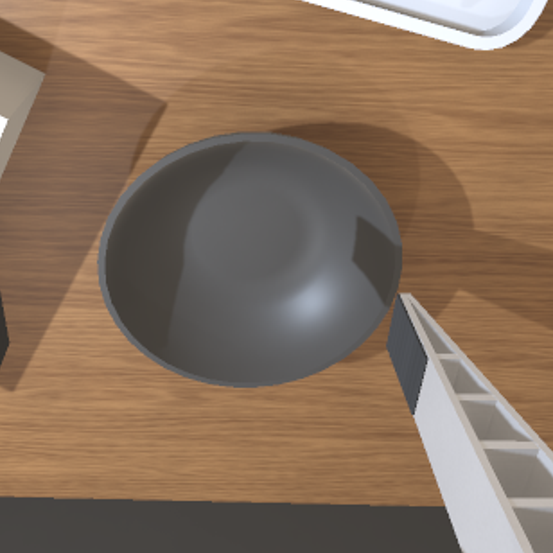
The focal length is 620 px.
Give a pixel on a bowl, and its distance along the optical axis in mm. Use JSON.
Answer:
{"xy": [250, 259], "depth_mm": 292}

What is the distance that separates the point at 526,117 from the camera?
268 millimetres

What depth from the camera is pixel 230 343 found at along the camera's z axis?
0.985 ft

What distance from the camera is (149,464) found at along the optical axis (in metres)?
0.37

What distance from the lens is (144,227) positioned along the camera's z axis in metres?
0.27

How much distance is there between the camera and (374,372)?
0.34 m

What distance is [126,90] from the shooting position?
0.24m

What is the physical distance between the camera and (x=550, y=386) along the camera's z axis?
14.22 inches

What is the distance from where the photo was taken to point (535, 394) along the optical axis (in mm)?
364
